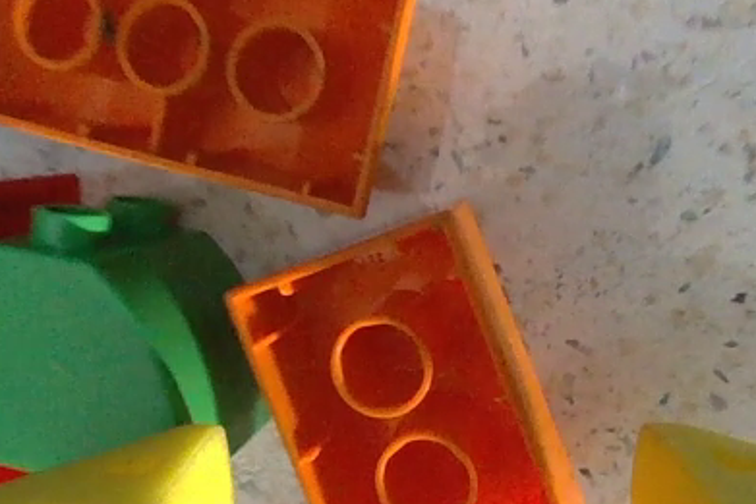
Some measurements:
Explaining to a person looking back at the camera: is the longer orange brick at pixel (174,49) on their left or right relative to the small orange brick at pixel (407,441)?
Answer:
Right.
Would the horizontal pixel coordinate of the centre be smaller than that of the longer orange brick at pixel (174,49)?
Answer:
No.
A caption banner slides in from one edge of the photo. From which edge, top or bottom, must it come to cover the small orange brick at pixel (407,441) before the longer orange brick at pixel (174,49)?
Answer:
Bottom.
